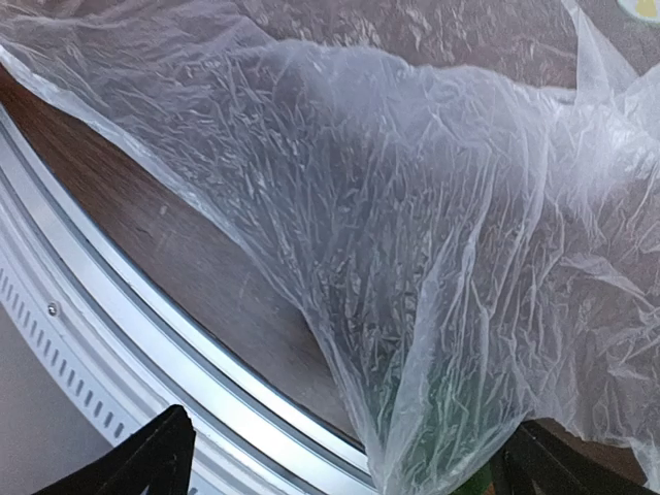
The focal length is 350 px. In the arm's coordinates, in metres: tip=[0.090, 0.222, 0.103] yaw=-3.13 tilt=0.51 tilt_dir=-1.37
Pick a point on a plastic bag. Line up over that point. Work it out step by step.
Plastic bag: pixel (457, 227)
Going straight down, the gripper lands at: (357, 362)
Offset right in the picture ≈ 0.055 m
Offset up in the picture ≈ 0.070 m
Picture right, in the arm's axes = (cos(yaw), sin(yaw)) = (cos(-3.13), sin(-3.13)) = (-1.000, -0.012)
Picture up, in the arm's axes = (-sin(yaw), cos(yaw)) = (0.012, -1.000)
Move = offset right · picture right + offset up · picture up = 0.055 · (-1.000, -0.012) + 0.070 · (0.012, -1.000) = (-0.054, -0.071) m
New position = tip + move = (0.090, 0.222) + (-0.054, -0.071) = (0.036, 0.151) m
Length of the move = √((-0.054)² + (-0.071)²) = 0.089 m
Already lined up (within 0.02 m)? 0.089 ≥ 0.02, so no
